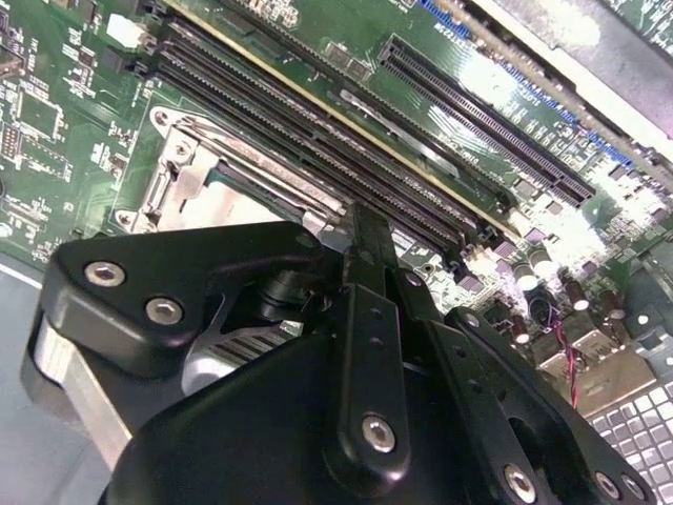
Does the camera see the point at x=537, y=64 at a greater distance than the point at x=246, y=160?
no
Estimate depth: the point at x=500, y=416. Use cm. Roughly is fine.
approx. 8 cm
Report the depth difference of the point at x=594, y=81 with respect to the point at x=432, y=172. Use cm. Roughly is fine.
approx. -9 cm
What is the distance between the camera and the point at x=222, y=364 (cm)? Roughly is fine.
approx. 23 cm
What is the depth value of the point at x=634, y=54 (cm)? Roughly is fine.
approx. 7 cm
